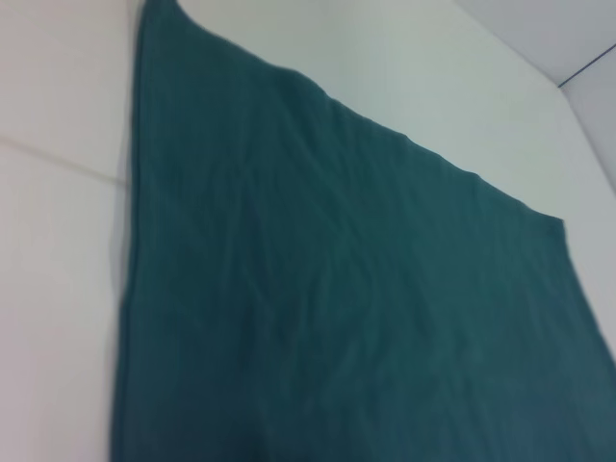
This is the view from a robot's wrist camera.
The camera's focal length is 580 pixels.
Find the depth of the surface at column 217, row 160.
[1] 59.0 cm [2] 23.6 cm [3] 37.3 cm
[3] 37.3 cm
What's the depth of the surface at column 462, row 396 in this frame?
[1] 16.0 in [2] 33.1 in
[1] 16.0 in
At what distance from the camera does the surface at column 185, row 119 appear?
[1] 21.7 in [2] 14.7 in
[2] 14.7 in
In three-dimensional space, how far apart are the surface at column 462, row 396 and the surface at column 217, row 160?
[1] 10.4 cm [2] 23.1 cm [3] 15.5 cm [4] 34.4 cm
[2] 23.1 cm
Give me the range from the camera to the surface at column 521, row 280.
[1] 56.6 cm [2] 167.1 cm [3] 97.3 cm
[1] 56.6 cm
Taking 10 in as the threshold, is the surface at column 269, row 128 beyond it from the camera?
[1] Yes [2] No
[1] Yes
